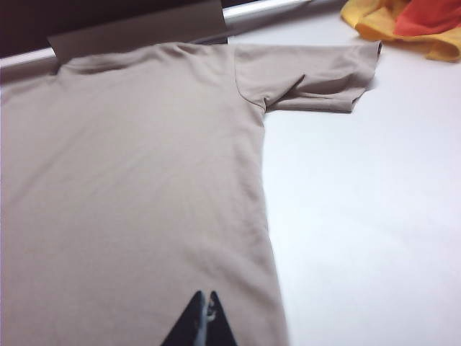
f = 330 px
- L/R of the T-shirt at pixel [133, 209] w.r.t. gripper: left
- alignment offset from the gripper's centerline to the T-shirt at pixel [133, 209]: 10.9 cm to the left; 14.6 cm down
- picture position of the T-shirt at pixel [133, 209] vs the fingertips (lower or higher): higher
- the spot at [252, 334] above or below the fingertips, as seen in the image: below
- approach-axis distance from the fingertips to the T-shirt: 22.7 cm
